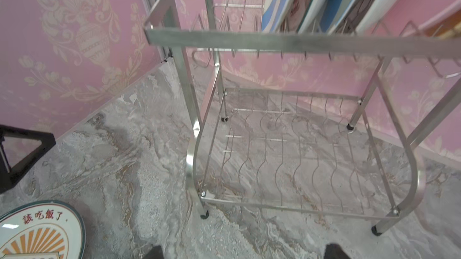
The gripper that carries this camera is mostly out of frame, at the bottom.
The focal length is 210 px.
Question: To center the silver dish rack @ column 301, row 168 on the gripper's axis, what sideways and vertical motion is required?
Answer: It's 130 mm to the right and 178 mm down in the gripper's frame.

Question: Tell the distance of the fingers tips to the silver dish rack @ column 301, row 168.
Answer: The silver dish rack @ column 301, row 168 is 385 mm away.

